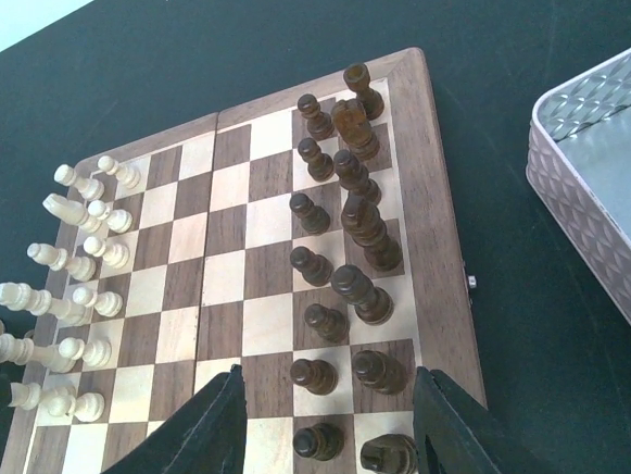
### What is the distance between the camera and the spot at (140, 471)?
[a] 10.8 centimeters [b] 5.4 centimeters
[b]

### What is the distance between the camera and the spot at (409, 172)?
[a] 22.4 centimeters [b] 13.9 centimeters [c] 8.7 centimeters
[a]

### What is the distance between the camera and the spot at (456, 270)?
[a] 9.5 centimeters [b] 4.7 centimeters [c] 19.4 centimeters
[c]

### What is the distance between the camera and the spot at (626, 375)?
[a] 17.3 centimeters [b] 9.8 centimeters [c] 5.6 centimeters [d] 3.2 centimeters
[a]

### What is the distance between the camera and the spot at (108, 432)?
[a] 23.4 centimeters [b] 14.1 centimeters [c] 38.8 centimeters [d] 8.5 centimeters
[a]

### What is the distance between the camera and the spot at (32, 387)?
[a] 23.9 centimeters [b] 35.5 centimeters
[a]

